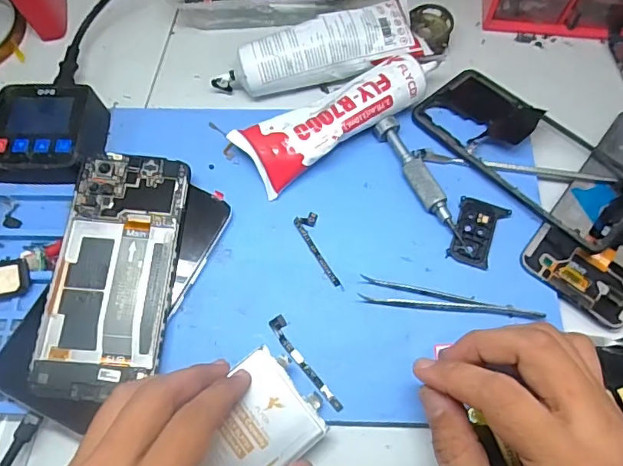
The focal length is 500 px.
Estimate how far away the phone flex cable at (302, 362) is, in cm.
30.2
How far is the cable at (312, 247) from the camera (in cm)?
33.2
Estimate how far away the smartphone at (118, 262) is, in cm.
31.2
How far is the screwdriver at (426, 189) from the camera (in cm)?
34.3
